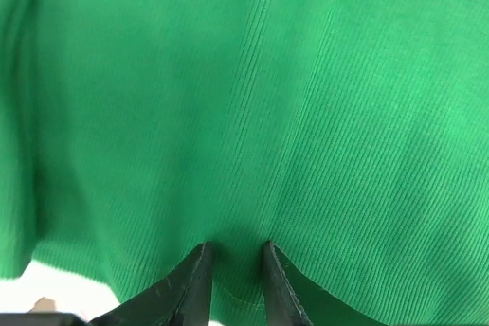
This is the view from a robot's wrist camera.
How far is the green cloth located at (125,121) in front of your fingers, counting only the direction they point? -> 2.7 centimetres.
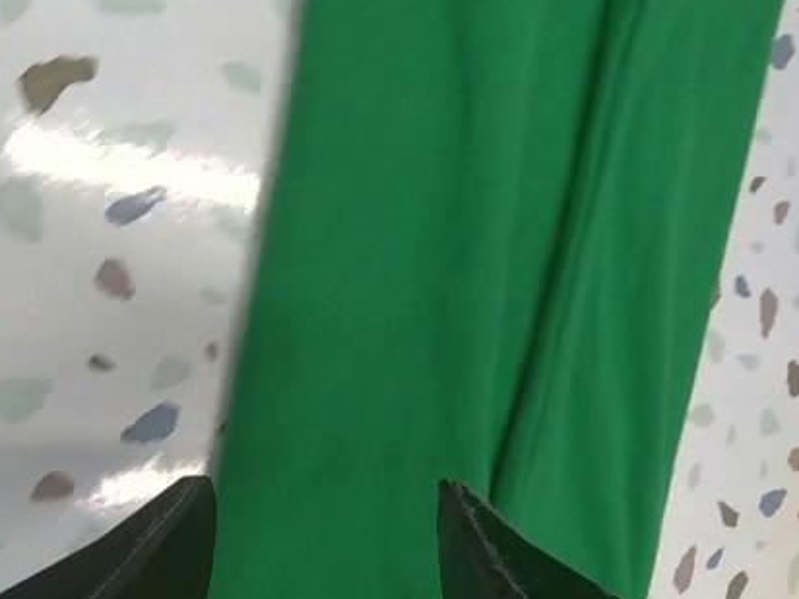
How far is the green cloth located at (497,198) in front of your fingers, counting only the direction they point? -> 11.2 centimetres.
